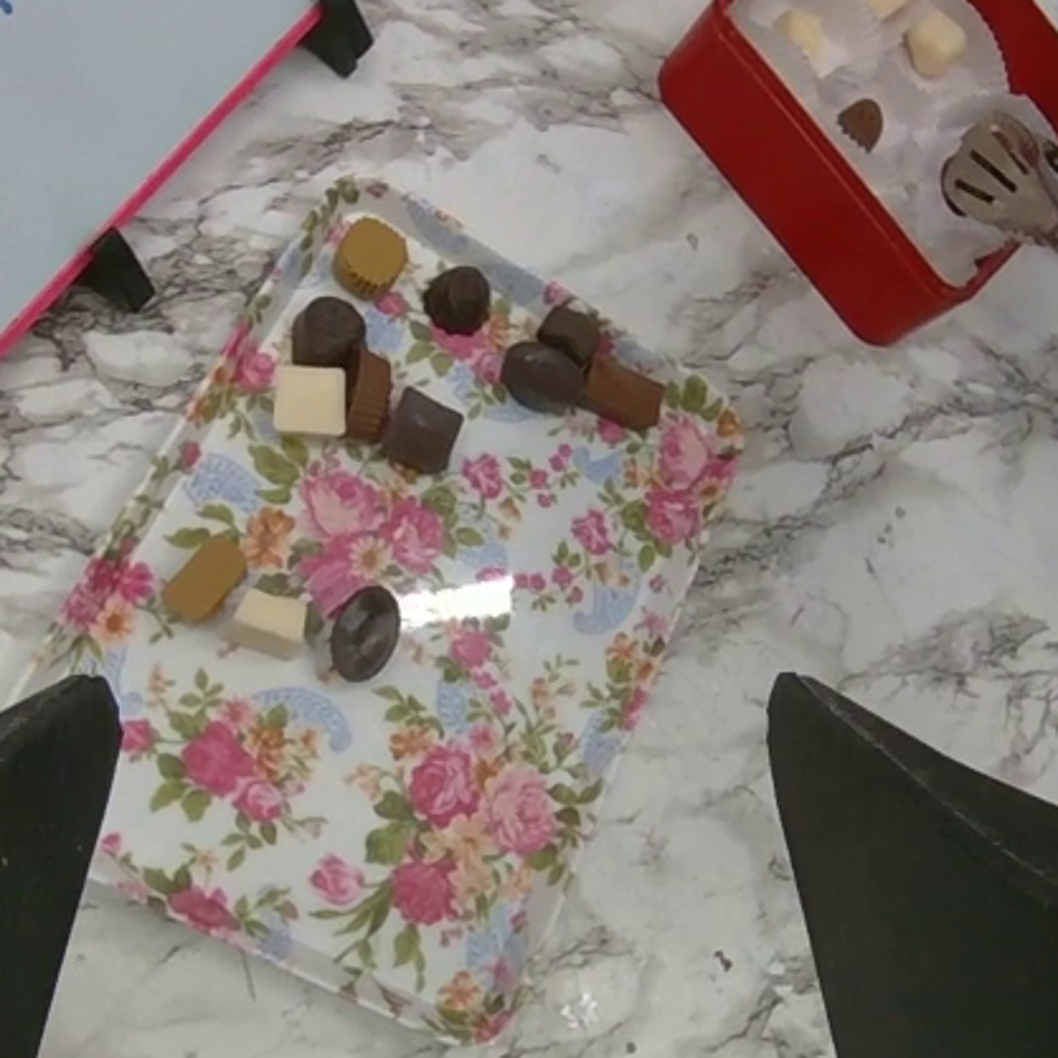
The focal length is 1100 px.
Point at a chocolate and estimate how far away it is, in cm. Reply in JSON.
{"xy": [424, 424], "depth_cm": 43.4}
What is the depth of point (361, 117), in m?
0.481
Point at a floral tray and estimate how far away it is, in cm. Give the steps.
Position in the image: (351, 823)
Opposite edges: (227, 939), (534, 276)
Apparent span = √((534 - 227)² + (939 - 276)²) = 731 px
Real span ≈ 29.6 cm
Depth = focal length · real span / apparent span = 1100 · 29.6 / 731 = 44.5 cm
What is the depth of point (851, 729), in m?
0.118
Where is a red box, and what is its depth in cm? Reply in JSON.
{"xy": [724, 95], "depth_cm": 51.3}
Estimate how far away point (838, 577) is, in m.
0.518
